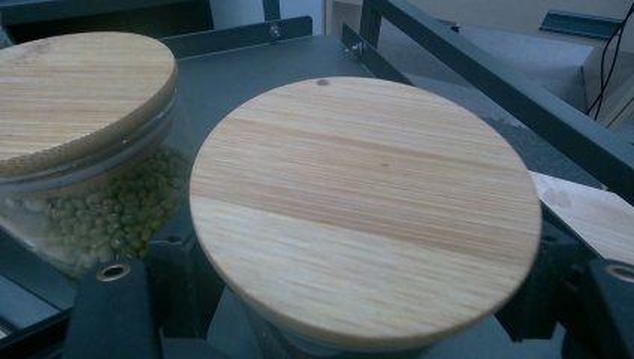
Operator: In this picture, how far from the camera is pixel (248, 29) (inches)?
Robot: 10.3 inches
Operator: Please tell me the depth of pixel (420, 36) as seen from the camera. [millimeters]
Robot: 182 millimeters
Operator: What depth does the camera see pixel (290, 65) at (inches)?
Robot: 9.9 inches
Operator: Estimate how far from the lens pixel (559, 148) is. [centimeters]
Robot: 12.3 centimeters
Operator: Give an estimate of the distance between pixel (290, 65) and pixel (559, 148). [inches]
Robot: 7.3 inches
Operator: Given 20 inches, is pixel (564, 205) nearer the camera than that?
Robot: yes
